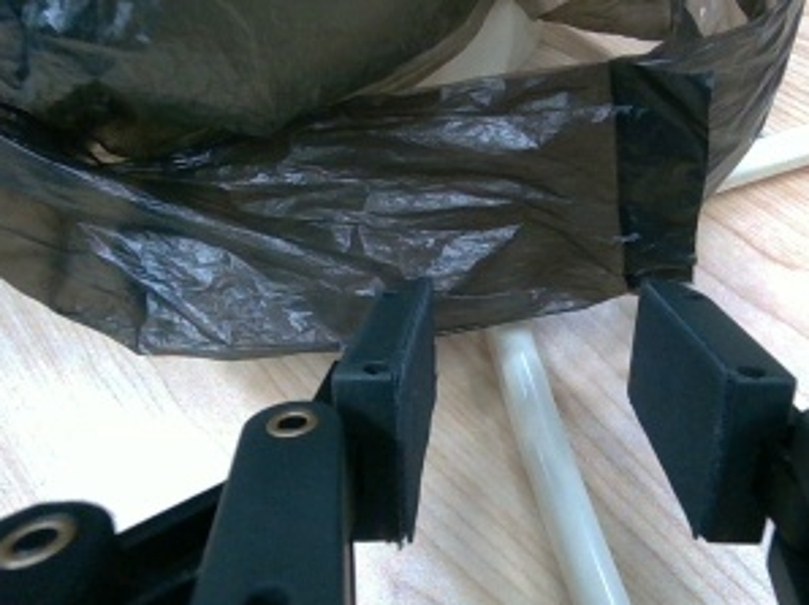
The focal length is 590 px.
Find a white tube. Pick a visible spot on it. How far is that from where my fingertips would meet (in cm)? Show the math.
Where the fingertips would meet: pixel (523, 334), depth ≈ 11.2 cm
White tube: pixel (595, 587), depth ≈ 12.3 cm
Forward = object depth − fingertip depth = 12.3 − 11.2 = 1.1 cm
Right of the fingertips ≈ 1.6 cm
Down from the fingertips ≈ 5.3 cm
Distance = √(forward² + right² + down²) = √(1.1² + 1.6² + 5.3²) = 5.6 cm
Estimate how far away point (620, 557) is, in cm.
13.0
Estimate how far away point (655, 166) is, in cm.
10.7
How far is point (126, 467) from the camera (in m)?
0.146
